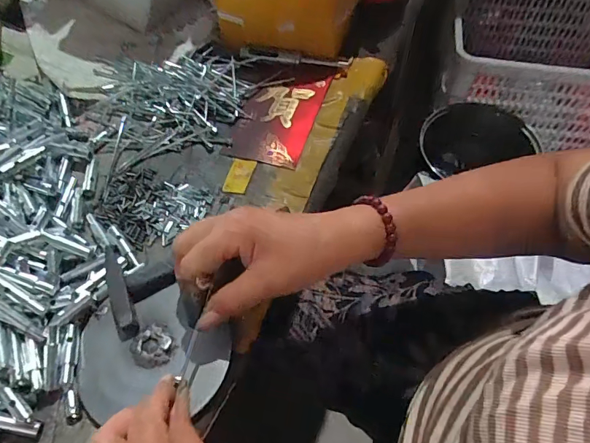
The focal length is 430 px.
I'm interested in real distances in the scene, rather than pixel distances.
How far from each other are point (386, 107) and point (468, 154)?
29.8 cm

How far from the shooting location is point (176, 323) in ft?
1.150

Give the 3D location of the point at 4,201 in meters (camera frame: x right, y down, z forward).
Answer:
(-0.288, -0.020, 0.407)

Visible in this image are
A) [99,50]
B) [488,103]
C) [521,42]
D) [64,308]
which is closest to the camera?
[64,308]

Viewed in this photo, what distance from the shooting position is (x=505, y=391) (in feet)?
0.952

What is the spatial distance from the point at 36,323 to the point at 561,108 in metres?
1.231

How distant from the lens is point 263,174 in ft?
1.440

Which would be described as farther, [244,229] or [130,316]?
[130,316]

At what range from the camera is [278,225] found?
307mm

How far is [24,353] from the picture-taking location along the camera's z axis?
33.0 centimetres

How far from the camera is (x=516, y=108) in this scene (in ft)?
3.699

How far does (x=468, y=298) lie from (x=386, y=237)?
0.697ft

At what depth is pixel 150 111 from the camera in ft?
1.638

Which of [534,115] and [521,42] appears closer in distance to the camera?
[534,115]

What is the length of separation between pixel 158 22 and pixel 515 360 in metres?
0.589

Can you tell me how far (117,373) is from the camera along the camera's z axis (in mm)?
329

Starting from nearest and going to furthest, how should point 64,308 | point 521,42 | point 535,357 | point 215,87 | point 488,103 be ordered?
point 535,357
point 64,308
point 215,87
point 488,103
point 521,42

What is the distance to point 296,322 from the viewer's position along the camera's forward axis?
444mm

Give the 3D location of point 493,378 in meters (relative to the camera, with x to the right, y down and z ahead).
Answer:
(0.137, 0.109, 0.304)

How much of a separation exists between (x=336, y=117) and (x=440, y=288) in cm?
23.1

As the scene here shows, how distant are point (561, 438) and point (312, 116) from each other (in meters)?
0.362

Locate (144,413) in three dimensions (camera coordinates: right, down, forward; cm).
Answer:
(-9.3, 11.8, 25.6)
